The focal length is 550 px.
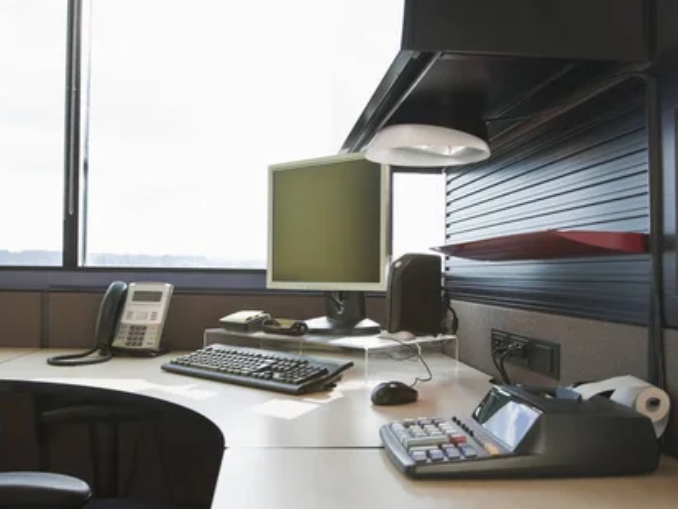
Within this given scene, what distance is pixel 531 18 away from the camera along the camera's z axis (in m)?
0.87

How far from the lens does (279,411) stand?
40.8 inches

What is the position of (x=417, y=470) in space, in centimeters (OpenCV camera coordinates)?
(10, 27, 69)

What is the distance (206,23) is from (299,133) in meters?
0.61

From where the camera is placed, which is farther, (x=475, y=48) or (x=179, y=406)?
(x=179, y=406)

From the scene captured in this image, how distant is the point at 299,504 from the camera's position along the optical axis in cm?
61

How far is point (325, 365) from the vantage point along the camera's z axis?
1.27m

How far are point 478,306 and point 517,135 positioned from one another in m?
0.45

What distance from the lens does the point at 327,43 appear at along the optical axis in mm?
2309

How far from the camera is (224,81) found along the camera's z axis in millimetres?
2267

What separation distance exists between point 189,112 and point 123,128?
274 millimetres

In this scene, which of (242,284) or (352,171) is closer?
(352,171)

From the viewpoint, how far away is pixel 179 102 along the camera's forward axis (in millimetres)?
2242

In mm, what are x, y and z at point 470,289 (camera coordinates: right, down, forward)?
(371, 101, 1566)

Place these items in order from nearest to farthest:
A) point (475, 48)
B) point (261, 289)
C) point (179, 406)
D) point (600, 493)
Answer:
point (600, 493), point (475, 48), point (179, 406), point (261, 289)

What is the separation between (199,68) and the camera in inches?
89.5

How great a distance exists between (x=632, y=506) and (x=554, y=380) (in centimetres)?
49

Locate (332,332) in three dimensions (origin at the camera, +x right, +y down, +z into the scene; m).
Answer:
(-0.02, 0.22, 1.55)

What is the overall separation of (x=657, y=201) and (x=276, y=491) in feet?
2.31

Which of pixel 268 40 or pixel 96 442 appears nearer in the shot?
pixel 96 442

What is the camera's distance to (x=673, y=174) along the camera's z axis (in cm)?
83

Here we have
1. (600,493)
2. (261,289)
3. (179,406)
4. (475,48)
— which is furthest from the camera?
(261,289)

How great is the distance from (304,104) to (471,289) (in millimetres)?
1136
